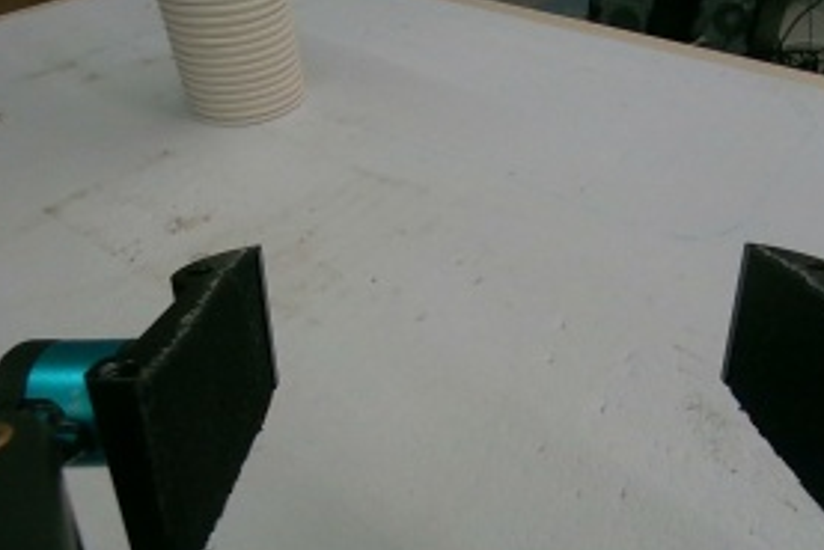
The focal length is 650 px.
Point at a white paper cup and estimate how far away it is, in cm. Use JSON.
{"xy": [224, 1], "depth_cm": 34.5}
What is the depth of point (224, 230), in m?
0.31
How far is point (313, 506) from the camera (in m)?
0.20
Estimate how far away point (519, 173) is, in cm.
33.6
